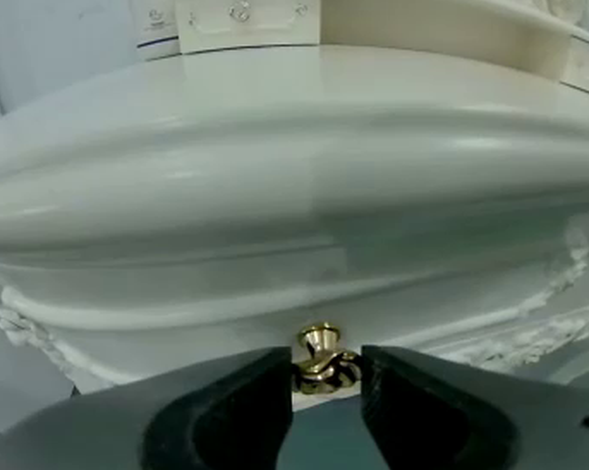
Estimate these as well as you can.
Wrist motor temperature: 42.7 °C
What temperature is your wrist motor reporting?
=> My wrist motor is reporting 42.7 °C.
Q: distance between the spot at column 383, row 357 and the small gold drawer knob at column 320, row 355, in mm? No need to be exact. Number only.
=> 29
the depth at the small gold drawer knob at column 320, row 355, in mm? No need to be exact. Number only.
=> 103
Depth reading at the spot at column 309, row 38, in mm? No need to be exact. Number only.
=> 256
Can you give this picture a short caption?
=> Gripper at an ornate white drawer's knob
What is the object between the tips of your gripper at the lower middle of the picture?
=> A gold-coloured ornate knob
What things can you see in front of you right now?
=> I can see a glossy white piece of furniture with carved trim, a shiny metal knob, and my two dark gripper fingers.
